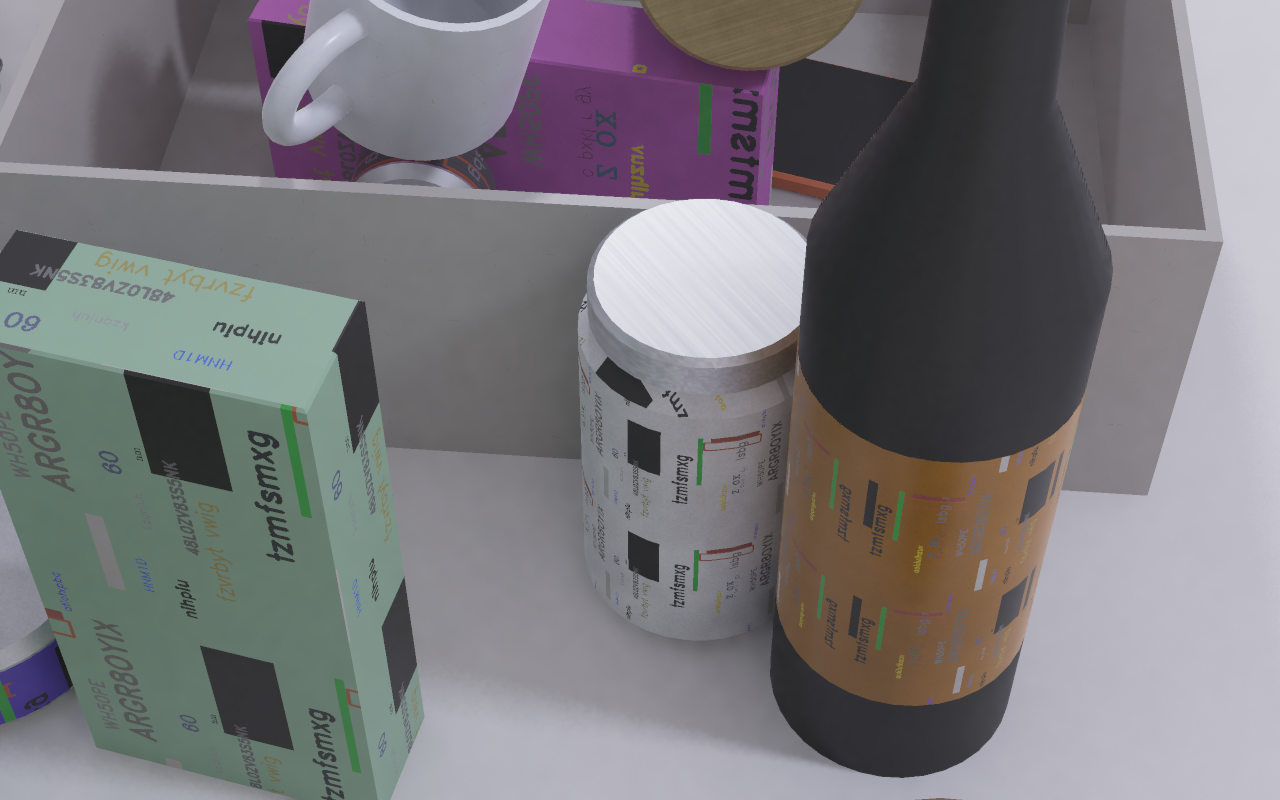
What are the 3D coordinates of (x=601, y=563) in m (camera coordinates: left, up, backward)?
(0.012, -0.052, -0.641)

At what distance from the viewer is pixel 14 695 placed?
0.617 metres

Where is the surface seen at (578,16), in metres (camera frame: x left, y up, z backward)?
(0.022, 0.136, -0.717)

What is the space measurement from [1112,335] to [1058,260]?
0.555 feet

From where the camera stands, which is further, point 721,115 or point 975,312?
point 721,115

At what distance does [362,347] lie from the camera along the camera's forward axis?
0.498 m

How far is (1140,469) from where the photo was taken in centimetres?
68.1

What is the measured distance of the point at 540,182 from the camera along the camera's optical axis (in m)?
0.743

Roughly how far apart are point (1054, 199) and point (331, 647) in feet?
0.734

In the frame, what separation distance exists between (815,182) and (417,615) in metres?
0.242

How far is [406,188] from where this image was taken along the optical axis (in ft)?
2.023

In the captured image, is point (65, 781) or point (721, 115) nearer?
point (65, 781)

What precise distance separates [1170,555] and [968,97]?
0.276 meters

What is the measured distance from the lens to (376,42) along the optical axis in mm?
623

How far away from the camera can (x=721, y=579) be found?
620 millimetres

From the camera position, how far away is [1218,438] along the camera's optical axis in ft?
2.323

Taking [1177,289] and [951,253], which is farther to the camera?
[1177,289]
